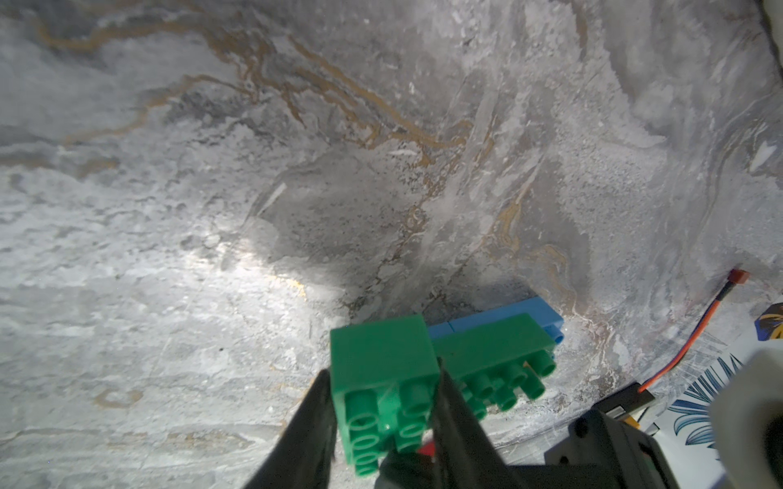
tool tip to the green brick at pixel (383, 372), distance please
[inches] The fingertips are 0.5 in from the green brick at pixel (383, 372).
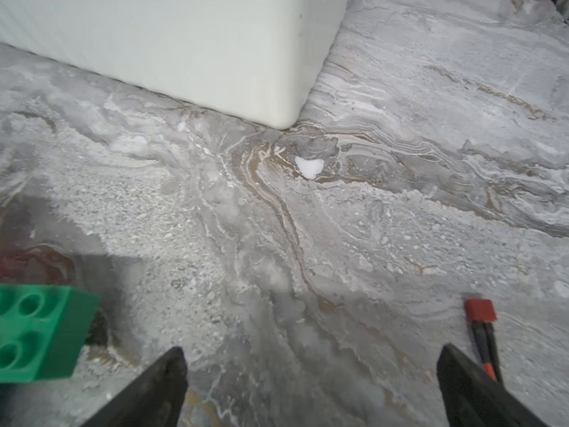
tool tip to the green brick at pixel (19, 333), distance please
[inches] The fingertips are 4.6 in from the green brick at pixel (19, 333).
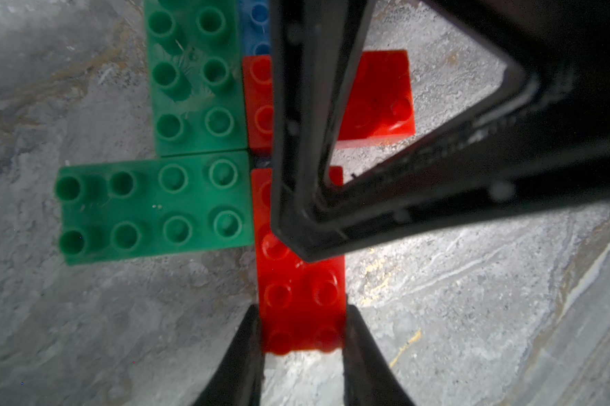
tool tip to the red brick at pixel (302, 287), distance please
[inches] The fingertips are 0.9 in from the red brick at pixel (302, 287).
